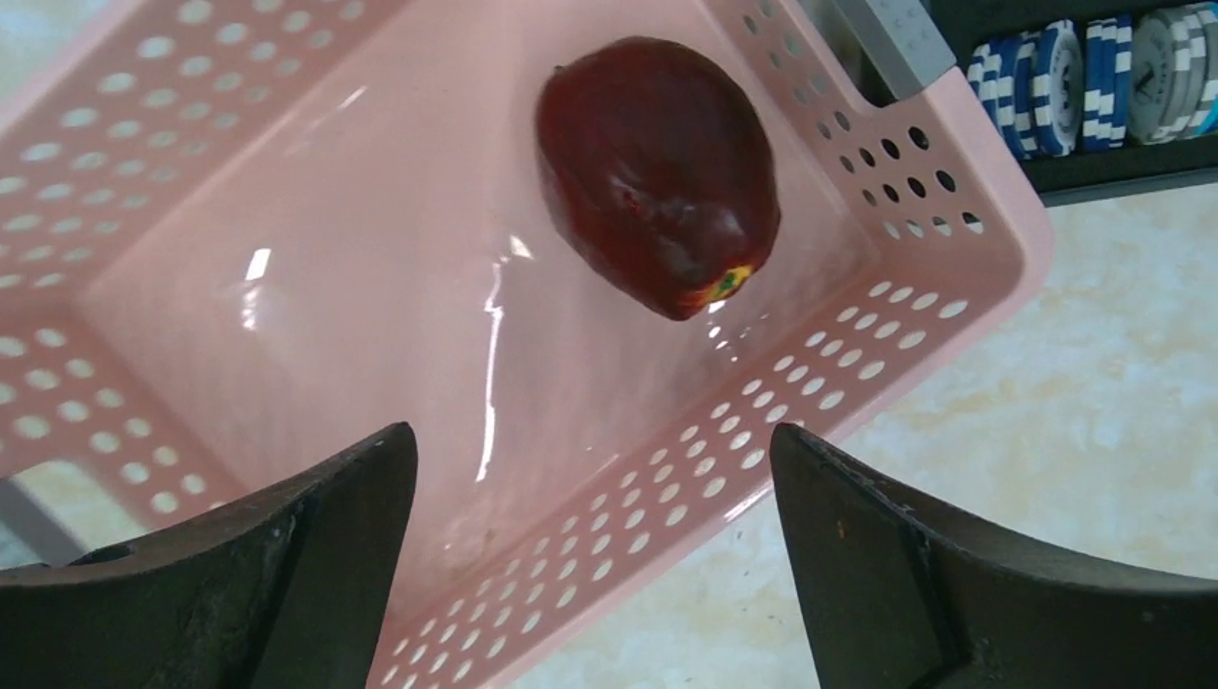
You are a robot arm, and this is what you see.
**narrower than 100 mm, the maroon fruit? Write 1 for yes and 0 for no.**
1

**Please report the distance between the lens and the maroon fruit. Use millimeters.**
173 mm.

